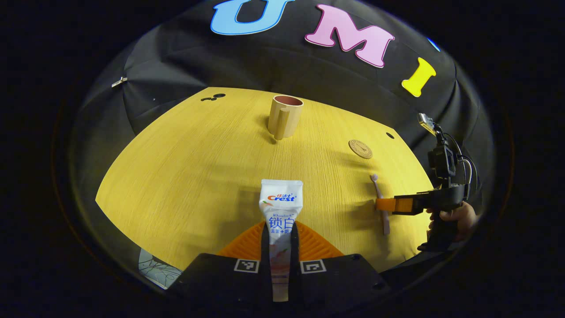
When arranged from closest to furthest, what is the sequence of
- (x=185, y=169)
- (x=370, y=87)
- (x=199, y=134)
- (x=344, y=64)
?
1. (x=185, y=169)
2. (x=199, y=134)
3. (x=344, y=64)
4. (x=370, y=87)

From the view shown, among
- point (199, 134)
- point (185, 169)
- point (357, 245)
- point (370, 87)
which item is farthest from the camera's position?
point (370, 87)

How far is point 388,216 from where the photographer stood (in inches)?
9.73

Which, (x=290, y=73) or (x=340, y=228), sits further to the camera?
(x=290, y=73)

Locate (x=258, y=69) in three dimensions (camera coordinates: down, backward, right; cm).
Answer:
(-45.8, -48.5, -9.9)

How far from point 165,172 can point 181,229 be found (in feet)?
0.442

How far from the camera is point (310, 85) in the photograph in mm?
535

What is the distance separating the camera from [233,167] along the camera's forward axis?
0.860 ft

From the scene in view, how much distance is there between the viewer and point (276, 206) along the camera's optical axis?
131mm

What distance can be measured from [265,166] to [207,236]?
0.183 metres

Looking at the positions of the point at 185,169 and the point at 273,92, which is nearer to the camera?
the point at 185,169

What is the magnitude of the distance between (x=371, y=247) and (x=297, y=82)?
0.688 m

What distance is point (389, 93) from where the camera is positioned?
45.4 centimetres

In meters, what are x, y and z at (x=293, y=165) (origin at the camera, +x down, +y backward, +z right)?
(0.009, -0.295, 0.025)

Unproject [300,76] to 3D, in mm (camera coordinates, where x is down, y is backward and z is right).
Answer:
(-417, -499, 82)

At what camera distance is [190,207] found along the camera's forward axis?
0.609 feet

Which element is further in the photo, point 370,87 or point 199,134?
point 370,87

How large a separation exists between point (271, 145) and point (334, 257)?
0.965 feet

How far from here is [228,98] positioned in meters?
0.487

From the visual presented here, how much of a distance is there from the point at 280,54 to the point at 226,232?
658mm

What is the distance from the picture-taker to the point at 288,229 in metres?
0.112

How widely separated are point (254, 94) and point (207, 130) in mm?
345

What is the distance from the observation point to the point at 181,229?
6.08 inches
